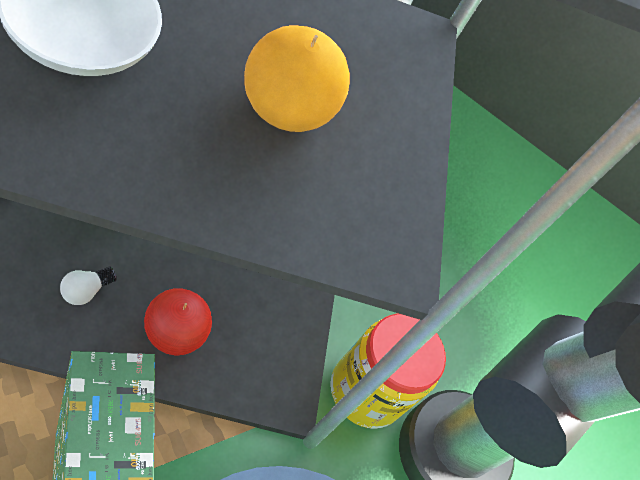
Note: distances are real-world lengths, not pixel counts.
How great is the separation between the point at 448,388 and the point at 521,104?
43.1 centimetres

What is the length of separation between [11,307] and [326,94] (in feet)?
1.331

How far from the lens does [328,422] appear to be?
785 millimetres

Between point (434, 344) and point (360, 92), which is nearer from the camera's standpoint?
point (360, 92)

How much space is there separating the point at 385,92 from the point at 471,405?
30.8 centimetres

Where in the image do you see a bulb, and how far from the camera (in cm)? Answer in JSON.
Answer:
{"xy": [85, 284], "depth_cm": 80.9}

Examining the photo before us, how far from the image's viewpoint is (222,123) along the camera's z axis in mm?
630

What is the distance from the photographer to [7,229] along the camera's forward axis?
33.37 inches

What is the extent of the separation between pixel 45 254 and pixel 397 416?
394 mm

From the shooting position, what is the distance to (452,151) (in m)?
1.120

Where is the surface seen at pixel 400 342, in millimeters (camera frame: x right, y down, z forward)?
(62, 79, 644)

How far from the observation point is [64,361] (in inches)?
31.44

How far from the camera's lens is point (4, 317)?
0.801 meters

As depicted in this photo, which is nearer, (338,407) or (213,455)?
(338,407)

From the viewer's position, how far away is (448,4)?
110.5 centimetres

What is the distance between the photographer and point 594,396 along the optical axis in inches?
25.46

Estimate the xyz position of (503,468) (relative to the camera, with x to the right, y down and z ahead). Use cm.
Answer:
(19.0, 23.7, 86.4)

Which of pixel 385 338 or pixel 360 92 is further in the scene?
pixel 385 338
